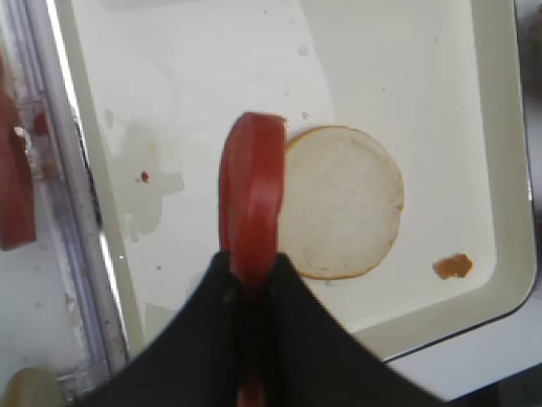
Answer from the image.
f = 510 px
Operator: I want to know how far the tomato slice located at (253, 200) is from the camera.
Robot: Its depth is about 0.105 m.
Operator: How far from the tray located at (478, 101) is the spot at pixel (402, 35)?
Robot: About 0.069 m, straight-line.
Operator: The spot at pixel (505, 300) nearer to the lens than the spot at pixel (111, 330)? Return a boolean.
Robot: false
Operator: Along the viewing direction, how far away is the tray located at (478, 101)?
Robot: 0.329 m from the camera.
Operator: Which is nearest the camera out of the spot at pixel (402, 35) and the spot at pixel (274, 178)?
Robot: That's the spot at pixel (274, 178).
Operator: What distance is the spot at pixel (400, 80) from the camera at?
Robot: Its depth is about 0.307 m.
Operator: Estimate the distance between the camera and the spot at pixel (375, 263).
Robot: Around 0.304 m.
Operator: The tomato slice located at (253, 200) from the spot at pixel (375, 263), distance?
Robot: They're about 0.213 m apart.
